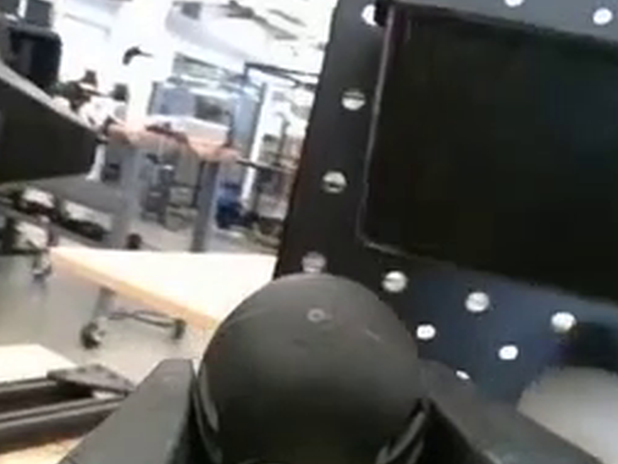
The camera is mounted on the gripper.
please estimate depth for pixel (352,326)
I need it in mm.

90

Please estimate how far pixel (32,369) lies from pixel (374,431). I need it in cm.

63.7

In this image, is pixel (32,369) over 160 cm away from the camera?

no

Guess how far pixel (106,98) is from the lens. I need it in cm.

347.0

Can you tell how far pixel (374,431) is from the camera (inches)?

3.3

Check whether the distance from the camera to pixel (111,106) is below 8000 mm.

yes

